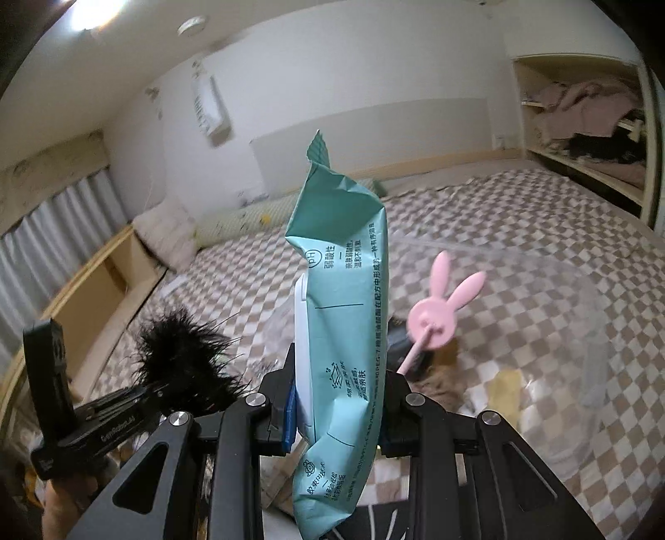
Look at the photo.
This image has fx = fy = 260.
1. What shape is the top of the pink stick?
A bunny head with two long ears
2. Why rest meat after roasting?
Resting lets the juices settle back into the meat so fewer run out when it is cut.
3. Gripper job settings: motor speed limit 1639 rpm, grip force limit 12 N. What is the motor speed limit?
The motor speed limit is 1639 rpm.
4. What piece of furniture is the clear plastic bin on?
Bed
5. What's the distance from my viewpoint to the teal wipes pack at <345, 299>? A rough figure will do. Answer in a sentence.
I'd say 7 cm.
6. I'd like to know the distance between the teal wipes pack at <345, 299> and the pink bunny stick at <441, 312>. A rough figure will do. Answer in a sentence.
I'd say 30 cm.
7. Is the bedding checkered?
Yes, the bedding has a checkered pattern.
